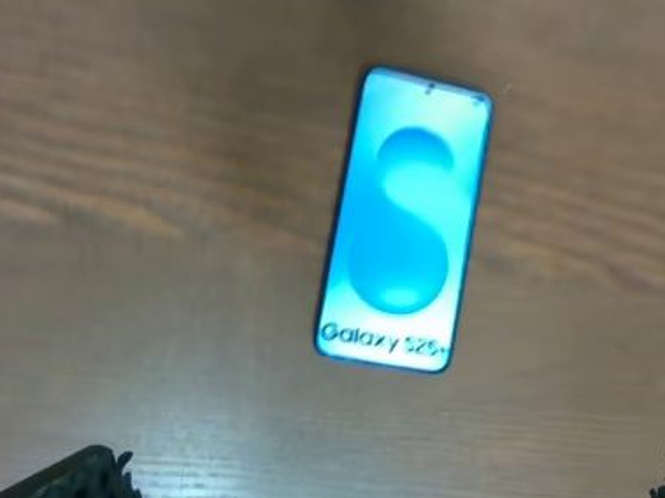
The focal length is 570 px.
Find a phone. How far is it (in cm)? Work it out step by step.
Location: (392, 293)
Edges: (379, 363), (429, 79)
Span in pixels = sqrt((429 - 379)^2 + (363 - 79)^2) = 288 px
True span ≈ 15.6 cm
Depth = focal length * true span / span in pixels = 570 * 15.6 / 288 = 30.9 cm
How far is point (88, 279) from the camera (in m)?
0.280
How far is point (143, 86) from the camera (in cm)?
28.8
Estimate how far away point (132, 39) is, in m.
0.287
